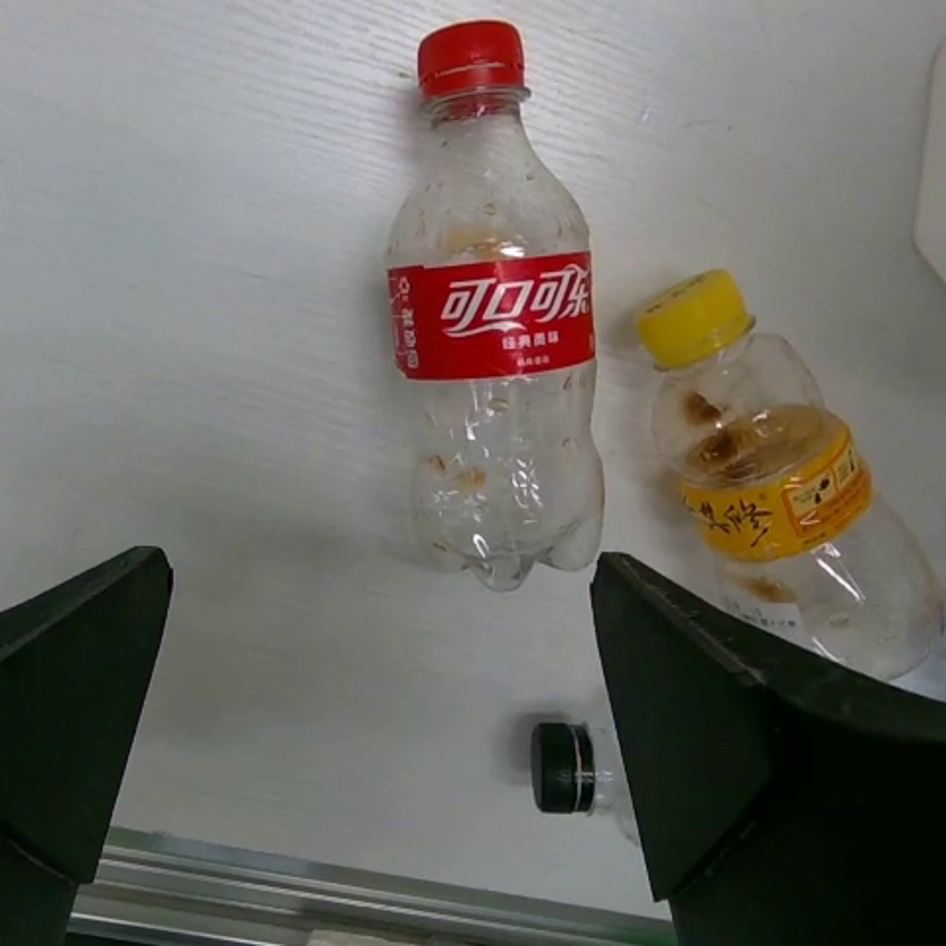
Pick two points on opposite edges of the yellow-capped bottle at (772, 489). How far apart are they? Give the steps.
Physical span ~ 5.4 cm
Edges: (700, 533), (852, 441)
Span in the image = sqrt((852 - 700)**2 + (533 - 441)**2) = 178 px
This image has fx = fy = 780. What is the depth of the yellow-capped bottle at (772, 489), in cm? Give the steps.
Distance from the camera = focal length * physical span / span in the image = 780 * 5.4 / 178 = 23.7 cm
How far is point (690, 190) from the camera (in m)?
0.259
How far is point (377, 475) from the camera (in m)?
0.274
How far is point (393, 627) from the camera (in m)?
0.290
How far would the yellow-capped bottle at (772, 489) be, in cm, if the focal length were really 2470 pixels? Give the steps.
Distance from the camera = focal length * physical span / span in the image = 2470 * 5.4 / 178 = 74.9 cm
